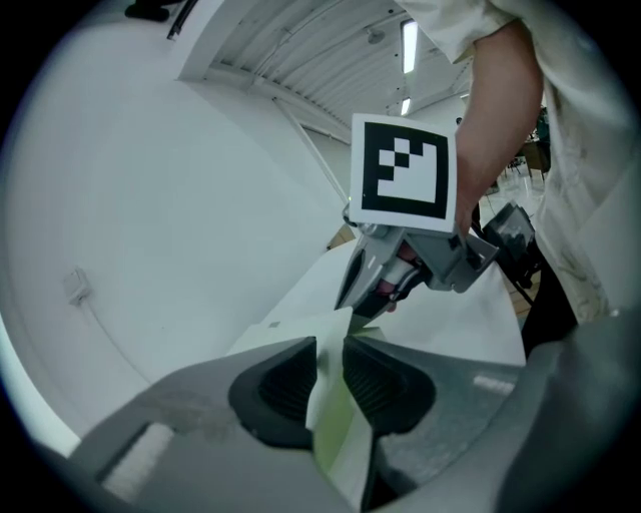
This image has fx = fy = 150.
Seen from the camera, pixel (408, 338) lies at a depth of 8.7in.
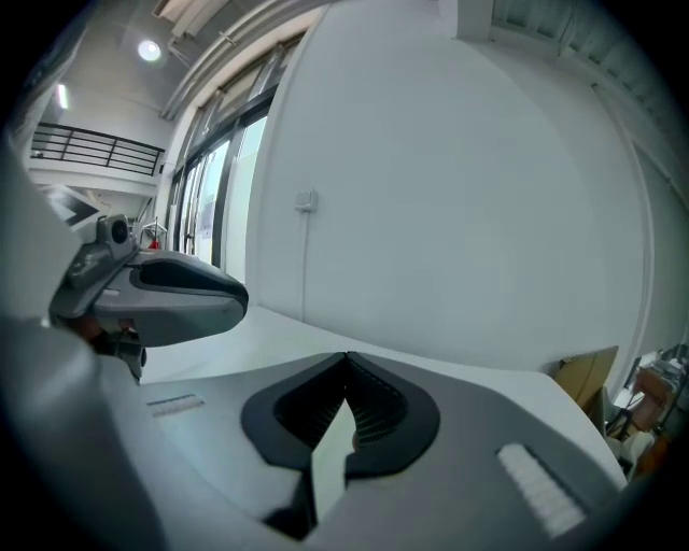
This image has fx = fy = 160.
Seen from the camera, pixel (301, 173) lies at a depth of 25.3in.
